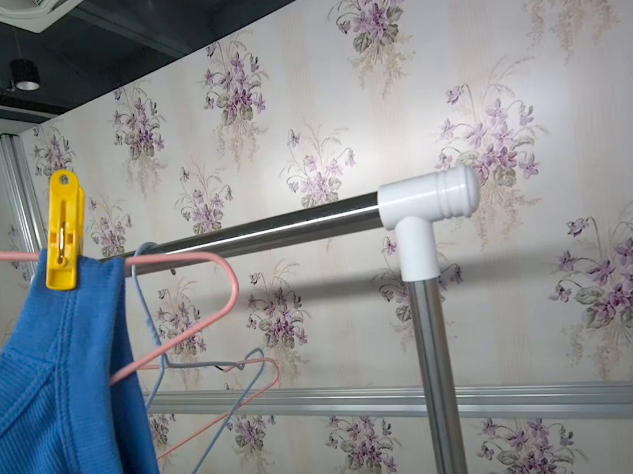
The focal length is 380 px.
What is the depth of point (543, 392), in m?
0.477
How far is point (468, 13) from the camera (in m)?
0.467
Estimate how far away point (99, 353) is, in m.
0.178
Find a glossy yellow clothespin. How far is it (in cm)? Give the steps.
Pixel: (68, 196)
Opposite edges: (63, 289), (68, 170)
Apparent span = sqrt((68 - 63)^2 + (289 - 170)^2) = 119 px
Actual span ≈ 5.5 cm
Distance = focal length * actual span / apparent span = 380 * 5.5 / 119 = 17.6 cm
